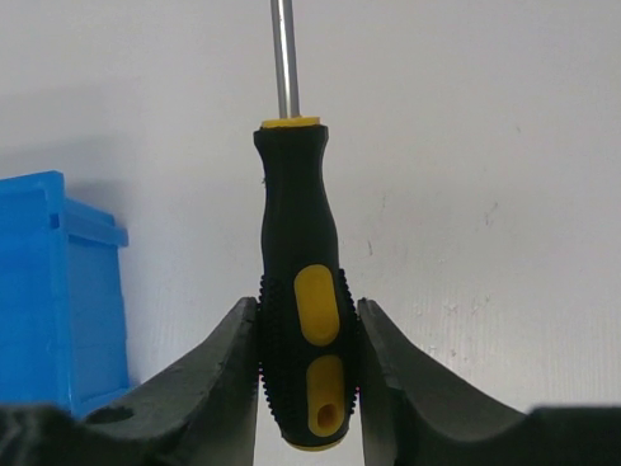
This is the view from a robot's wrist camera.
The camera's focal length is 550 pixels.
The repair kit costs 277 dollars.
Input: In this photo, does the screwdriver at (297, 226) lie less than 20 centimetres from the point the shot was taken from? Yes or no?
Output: Yes.
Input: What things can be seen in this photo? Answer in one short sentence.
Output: There is a screwdriver, a blue plastic bin, a pale surface and a dark two-fingered gripper.
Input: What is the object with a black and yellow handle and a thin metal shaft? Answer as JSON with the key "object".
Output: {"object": "screwdriver"}
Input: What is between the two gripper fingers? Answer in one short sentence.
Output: The handle of a screwdriver is between the two gripper fingers.
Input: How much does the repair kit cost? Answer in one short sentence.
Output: The repair kit costs 277 dollars.
